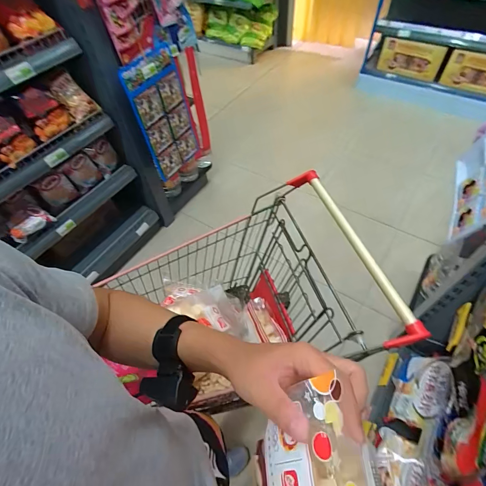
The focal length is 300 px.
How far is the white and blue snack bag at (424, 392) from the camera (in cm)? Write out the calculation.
Opposite edges: (420, 356), (420, 428)
True size ≈ 25.8 cm
Size in the image = 428 - 356 = 72 px
Distance from the camera = focal length × true size / size in the image = 300 × 25.8 / 72 = 107.5 cm
